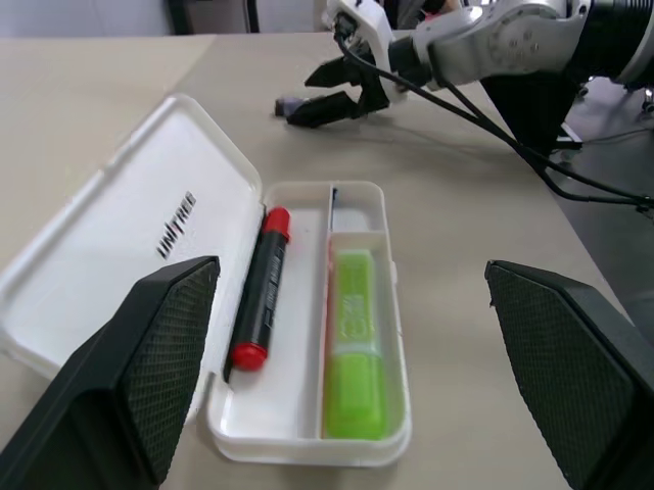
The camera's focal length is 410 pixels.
Teleop here, how wide is the marker located at (252, 332) so I can set the jaws (cm)? Number only. 1.6
Would you mind estimating how wide the red cap located at (248, 356) is (cm)? Number only. 1.6
In three-dimensional space, how far apart are the red cap located at (248, 356) and the lid located at (176, 198) (cm)? Number only. 9.3
